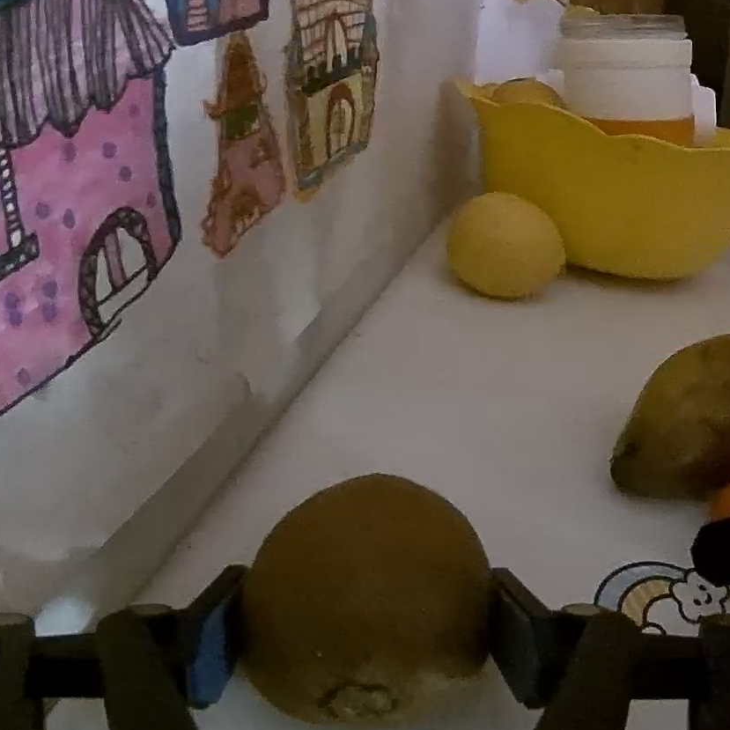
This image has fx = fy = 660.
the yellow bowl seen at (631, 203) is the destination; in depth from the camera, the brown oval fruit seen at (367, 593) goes farther
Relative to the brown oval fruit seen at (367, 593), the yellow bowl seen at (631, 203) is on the right in the image.
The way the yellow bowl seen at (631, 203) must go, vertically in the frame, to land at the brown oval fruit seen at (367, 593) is down.
